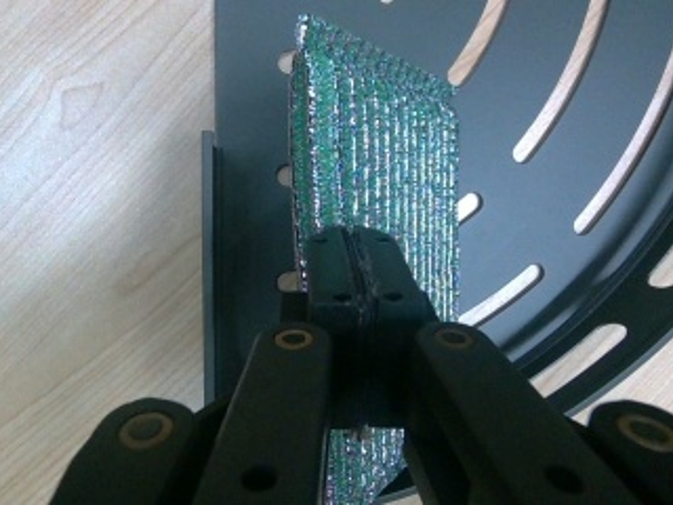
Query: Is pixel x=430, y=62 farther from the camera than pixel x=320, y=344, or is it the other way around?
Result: It's pixel x=430, y=62.
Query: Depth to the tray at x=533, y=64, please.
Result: About 18.5 centimetres.
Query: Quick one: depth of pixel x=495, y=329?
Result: Pixel x=495, y=329 sits about 19.3 centimetres away.
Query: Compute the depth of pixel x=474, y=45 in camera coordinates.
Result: Close to 18.0 centimetres.
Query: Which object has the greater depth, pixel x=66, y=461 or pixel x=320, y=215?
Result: My answer is pixel x=66, y=461.
